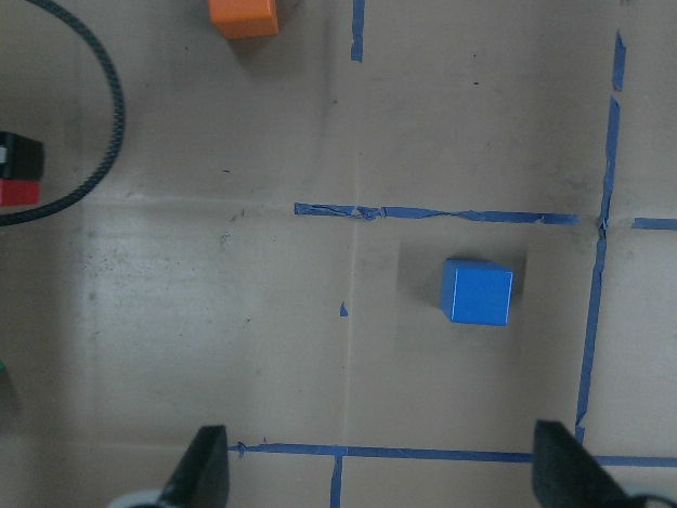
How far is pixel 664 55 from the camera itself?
450mm

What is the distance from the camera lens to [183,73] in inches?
17.97

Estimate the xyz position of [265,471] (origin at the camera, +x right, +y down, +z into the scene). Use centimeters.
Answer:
(-7.3, 22.0, 50.9)

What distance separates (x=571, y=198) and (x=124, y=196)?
41.8 cm

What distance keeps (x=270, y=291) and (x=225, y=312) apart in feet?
0.16

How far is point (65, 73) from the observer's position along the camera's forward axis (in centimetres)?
45.7

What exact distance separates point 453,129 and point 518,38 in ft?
0.32

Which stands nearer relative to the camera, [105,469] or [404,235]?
[404,235]

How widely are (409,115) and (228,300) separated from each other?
24.4 cm

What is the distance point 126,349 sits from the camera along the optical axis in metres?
0.49

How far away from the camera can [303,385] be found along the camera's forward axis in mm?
496

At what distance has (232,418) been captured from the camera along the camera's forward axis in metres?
0.50

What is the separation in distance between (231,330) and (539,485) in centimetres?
38.4

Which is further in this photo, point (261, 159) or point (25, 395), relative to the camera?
point (25, 395)

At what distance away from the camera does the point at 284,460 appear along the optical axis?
507 mm

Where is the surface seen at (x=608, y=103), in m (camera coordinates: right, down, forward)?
(0.246, -0.137, 0.457)

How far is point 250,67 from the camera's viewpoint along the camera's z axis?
45.5cm

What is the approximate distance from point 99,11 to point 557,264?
0.48m

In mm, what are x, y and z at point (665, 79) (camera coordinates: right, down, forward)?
(297, -158, 453)

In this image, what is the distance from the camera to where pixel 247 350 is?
1.613 ft

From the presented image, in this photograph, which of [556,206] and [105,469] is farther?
[105,469]
